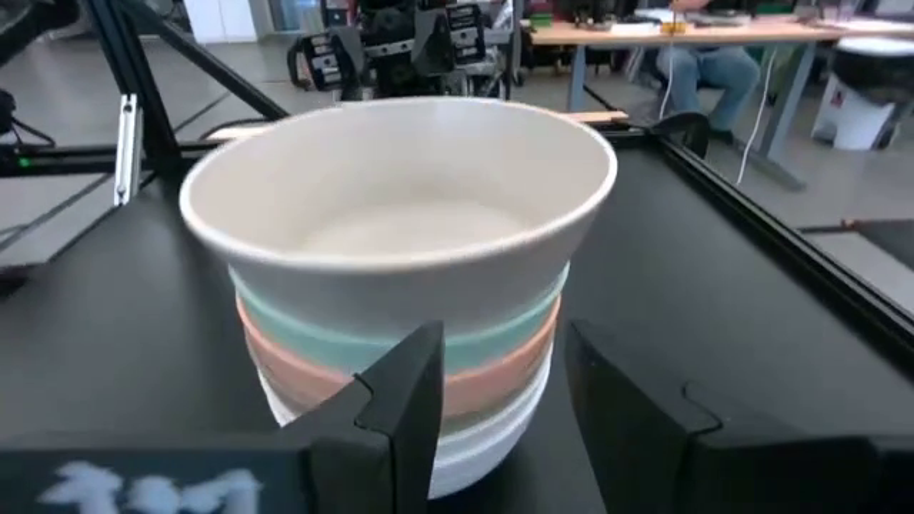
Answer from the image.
Input: Q: in the gripper frame, how should the end effector translate to align with the mint green bowl at <334, 350>?
(A) 54 mm to the right, 31 mm up (B) 54 mm to the right, 31 mm down (C) 54 mm to the left, 31 mm down (D) 54 mm to the left, 31 mm up
Output: (C)
Input: To get my fingers lined up with the top bowl at <394, 213>, which way and how far do I move sideways?
(A) 49 mm to the left (B) 49 mm to the right
Output: (A)
Input: How far is it, along the gripper's heading, from the fingertips to the top bowl at <394, 213>?
(A) 295 mm (B) 173 mm
Output: (B)
Input: How far does the mint green bowl at <334, 350> lie from the point of view of this shot?
(A) 86 mm (B) 160 mm (C) 47 mm (D) 298 mm
Output: (B)
